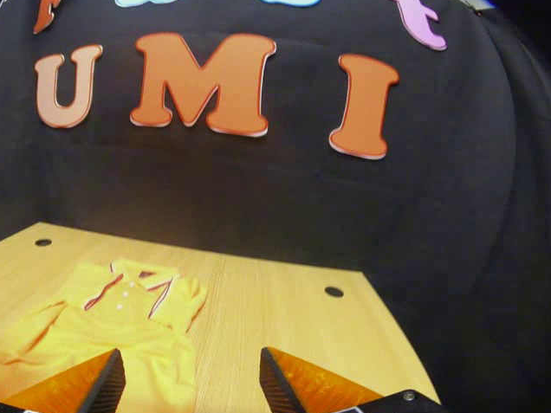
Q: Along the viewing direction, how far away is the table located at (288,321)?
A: 19.2 inches
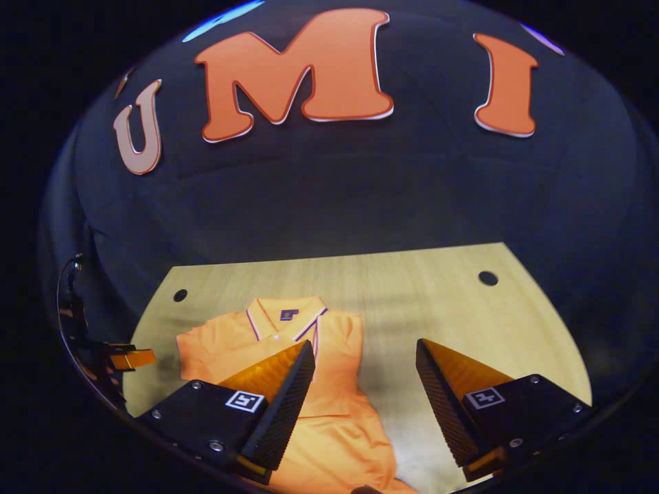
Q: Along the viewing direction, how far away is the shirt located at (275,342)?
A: 14.4 inches
